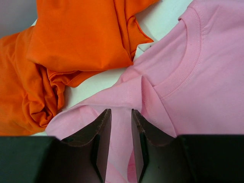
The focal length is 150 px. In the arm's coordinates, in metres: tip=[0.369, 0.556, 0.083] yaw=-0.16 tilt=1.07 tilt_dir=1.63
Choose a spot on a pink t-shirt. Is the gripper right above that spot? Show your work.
Pink t-shirt: at (198, 87)
Going straight down, the gripper lands at: (120, 111)
Offset right in the picture ≈ 0.077 m
Offset up in the picture ≈ 0.030 m
Picture right, in the arm's axes = (cos(yaw), sin(yaw)) = (cos(-0.16), sin(-0.16)) = (0.987, -0.159)
Picture up, in the arm's axes = (-sin(yaw), cos(yaw)) = (0.159, 0.987)
Move = offset right * picture right + offset up * picture up = 0.077 * (0.987, -0.159) + 0.030 * (0.159, 0.987) = (0.081, 0.017) m
Goal = tip + move = (0.369, 0.556) + (0.081, 0.017) = (0.450, 0.573) m
Length of the move = sqrt(0.081^2 + 0.017^2) = 0.083 m
Lined up (within 0.02 m)? 0.083 >= 0.02, so no
